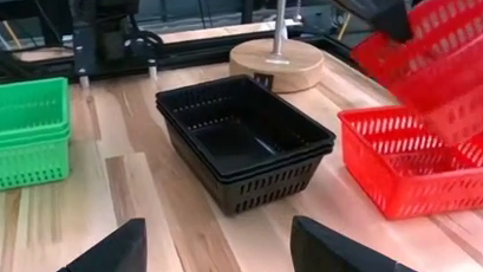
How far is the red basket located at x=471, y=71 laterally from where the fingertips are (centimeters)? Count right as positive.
+20.4

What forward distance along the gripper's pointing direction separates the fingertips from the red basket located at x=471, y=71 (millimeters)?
199

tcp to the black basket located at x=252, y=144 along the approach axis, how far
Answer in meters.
0.307

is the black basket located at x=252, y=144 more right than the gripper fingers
yep

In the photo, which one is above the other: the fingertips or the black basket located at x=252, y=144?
the black basket located at x=252, y=144

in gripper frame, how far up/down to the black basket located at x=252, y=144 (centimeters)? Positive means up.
-6.9

